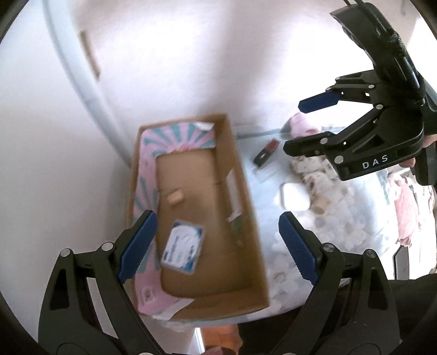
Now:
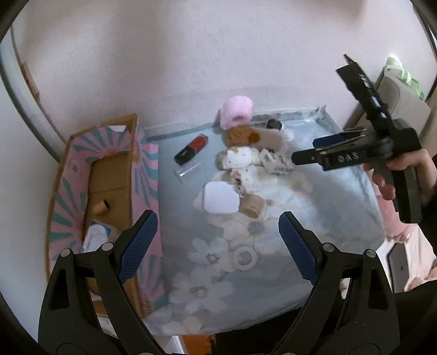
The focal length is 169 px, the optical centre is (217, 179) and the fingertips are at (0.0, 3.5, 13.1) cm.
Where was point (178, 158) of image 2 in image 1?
[257, 160]
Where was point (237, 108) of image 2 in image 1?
[310, 121]
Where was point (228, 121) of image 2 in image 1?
[301, 131]
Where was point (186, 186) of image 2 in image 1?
[265, 185]
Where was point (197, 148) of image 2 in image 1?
[271, 151]
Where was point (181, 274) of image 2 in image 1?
[266, 263]
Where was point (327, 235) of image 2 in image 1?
[362, 229]
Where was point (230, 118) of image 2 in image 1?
[303, 129]
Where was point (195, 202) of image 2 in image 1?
[275, 200]
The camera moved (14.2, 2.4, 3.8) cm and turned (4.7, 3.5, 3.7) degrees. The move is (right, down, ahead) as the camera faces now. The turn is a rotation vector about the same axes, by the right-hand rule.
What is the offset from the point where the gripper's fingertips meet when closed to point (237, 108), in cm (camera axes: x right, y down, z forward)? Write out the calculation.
Same point in image 1: (310, 121)
Lens distortion: too large to triangulate
Depth: about 32.0 cm
Right of the camera: about 4.1 cm
Down from the camera: about -14.5 cm
Offset = (right, down, depth) - fingertips = (4.1, -14.5, 32.0) - (0.0, 3.5, 13.1) = (4.1, -18.0, 18.9) cm
Is that point where the fingertips would close? no
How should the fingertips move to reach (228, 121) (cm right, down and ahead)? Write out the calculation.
Same point in image 1: (301, 131)
Lens distortion: too large to triangulate
Depth: about 33.8 cm
Right of the camera: about 2.3 cm
Down from the camera: about -12.1 cm
Offset = (right, down, depth) - fingertips = (2.3, -12.1, 33.8) - (0.0, 3.5, 13.1) = (2.3, -15.6, 20.7) cm
Is that point where the fingertips would close? no
